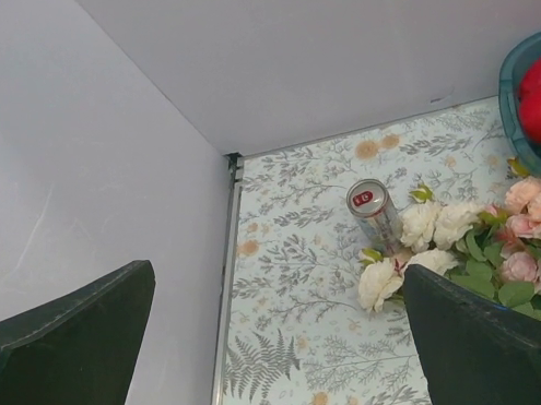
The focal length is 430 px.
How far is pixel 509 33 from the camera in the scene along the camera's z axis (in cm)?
59.4

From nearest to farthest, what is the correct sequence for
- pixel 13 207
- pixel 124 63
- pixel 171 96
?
pixel 13 207 < pixel 124 63 < pixel 171 96

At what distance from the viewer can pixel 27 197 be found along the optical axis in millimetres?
446

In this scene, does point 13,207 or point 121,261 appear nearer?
point 13,207

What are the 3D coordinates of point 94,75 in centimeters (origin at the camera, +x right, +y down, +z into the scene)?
(-23.1, -16.6, 57.3)

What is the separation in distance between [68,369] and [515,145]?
1.875ft

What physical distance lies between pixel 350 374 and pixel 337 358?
0.028 m

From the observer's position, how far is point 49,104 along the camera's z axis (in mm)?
495

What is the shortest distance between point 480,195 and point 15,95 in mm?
591

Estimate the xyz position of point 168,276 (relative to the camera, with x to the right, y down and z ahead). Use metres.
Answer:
(-0.150, 0.111, 0.636)

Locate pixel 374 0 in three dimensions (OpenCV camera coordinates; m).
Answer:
(0.136, -0.264, 0.566)

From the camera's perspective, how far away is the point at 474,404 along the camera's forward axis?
0.304 feet

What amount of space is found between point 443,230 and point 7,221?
49.2 centimetres

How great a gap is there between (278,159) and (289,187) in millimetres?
70

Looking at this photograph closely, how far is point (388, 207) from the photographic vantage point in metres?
0.525

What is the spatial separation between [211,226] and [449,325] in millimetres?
680

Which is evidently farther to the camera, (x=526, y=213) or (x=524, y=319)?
(x=526, y=213)

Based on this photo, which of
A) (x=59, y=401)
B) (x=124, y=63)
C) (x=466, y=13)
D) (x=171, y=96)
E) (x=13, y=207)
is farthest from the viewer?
(x=171, y=96)

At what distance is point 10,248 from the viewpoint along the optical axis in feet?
1.368

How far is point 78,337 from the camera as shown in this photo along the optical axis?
0.096 metres

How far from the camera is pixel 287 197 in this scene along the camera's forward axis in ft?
2.449

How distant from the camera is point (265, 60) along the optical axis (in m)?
0.657
